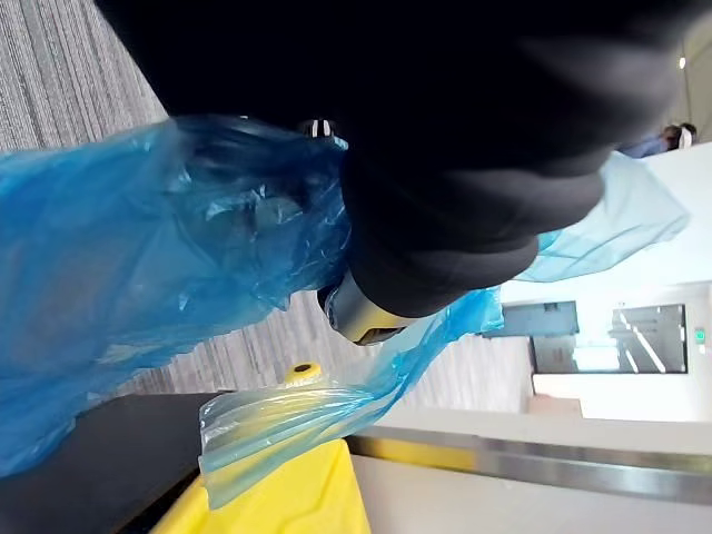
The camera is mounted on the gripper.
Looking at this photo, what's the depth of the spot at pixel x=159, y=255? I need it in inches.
Roughly 4.0 in from the viewpoint.
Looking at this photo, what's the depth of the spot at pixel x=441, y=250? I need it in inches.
Roughly 2.5 in from the viewpoint.
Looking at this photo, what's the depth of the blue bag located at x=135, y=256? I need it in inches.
Roughly 4.1 in from the viewpoint.
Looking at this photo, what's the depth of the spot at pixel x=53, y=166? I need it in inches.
Roughly 3.7 in from the viewpoint.
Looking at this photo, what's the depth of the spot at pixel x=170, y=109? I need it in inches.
Roughly 3.1 in from the viewpoint.
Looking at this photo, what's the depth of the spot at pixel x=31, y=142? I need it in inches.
Roughly 19.9 in from the viewpoint.
